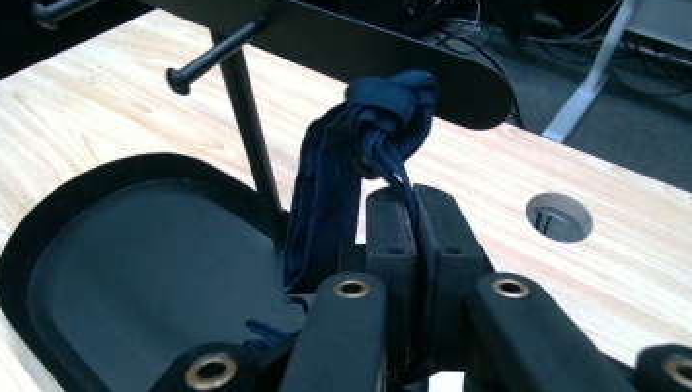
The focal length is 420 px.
Which one is closer to the lens, the oval black tray near (84, 266) or the crossbar near (320, 36), in this image?
[1] the oval black tray [2] the crossbar
Answer: 2
Camera distance of the spot at pixel (669, 92)?
[1] 264 centimeters [2] 85 centimeters [3] 48 centimeters [4] 149 centimeters
Answer: 4
depth of the spot at pixel (149, 145)
[1] 138 centimeters [2] 74 centimeters [3] 260 centimeters [4] 39 centimeters
Answer: 4
